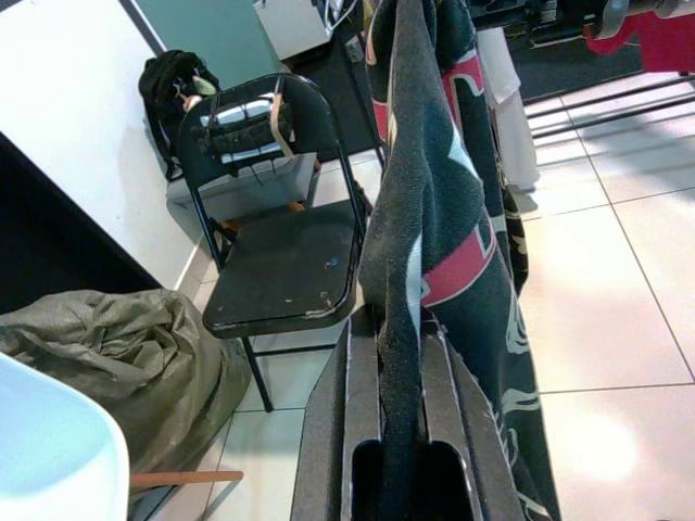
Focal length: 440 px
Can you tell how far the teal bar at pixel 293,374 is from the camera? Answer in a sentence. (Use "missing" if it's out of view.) missing
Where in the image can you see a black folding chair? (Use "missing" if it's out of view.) 281,261
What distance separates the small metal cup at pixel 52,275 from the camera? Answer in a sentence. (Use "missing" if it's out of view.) missing
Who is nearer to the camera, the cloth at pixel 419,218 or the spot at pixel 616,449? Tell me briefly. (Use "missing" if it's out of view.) Should be the cloth at pixel 419,218.
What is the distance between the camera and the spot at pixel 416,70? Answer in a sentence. The camera is 10.5 centimeters from the spot at pixel 416,70.
